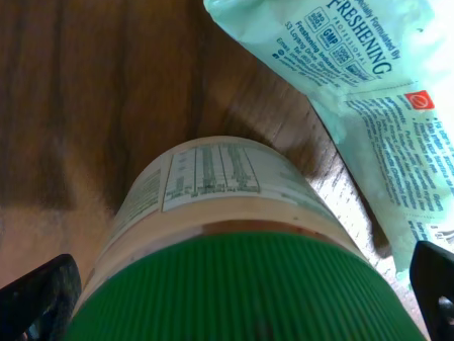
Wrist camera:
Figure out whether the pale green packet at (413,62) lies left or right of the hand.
Right
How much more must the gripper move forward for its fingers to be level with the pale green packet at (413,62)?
0.2in
